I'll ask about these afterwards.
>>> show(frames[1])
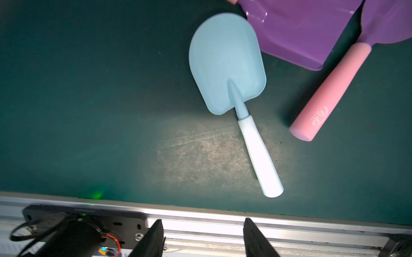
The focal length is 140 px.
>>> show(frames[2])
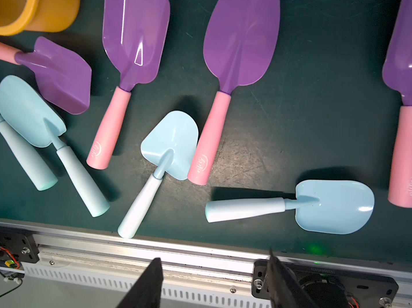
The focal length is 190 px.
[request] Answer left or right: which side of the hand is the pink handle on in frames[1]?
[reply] right
